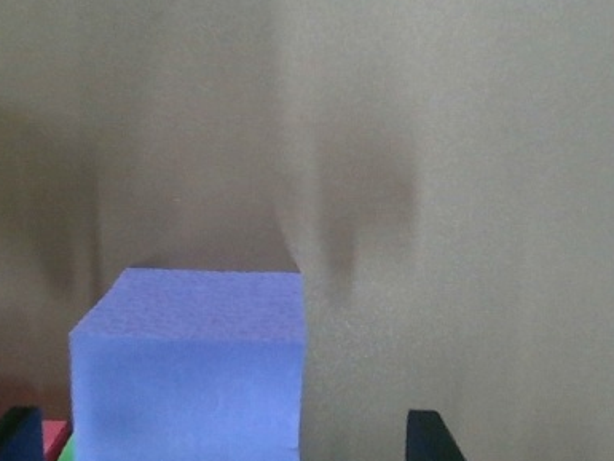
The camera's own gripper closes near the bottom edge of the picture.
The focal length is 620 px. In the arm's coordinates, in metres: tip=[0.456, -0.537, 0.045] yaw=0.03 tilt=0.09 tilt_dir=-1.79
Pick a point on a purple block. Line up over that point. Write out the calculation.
Purple block: at (188, 356)
Where the gripper would land: (224, 444)
Gap right in the image ≈ -0.006 m
Gap up in the image ≈ 0.031 m
Image right, in the arm's axes = (cos(yaw), sin(yaw)) = (cos(0.03), sin(0.03)) = (1.000, 0.030)
Image up, in the arm's axes = (-sin(yaw), cos(yaw)) = (-0.030, 1.000)
Move = gap right × image right + gap up × image up = -0.006 × (1.000, 0.030) + 0.031 × (-0.030, 1.000) = (-0.007, 0.031) m
Target = tip + move = (0.456, -0.537) + (-0.007, 0.031) = (0.449, -0.506) m
Distance to move = √((-0.007)² + 0.031²) = 0.032 m
Lined up already (within 0.02 m)? 0.032 ≥ 0.02, so no
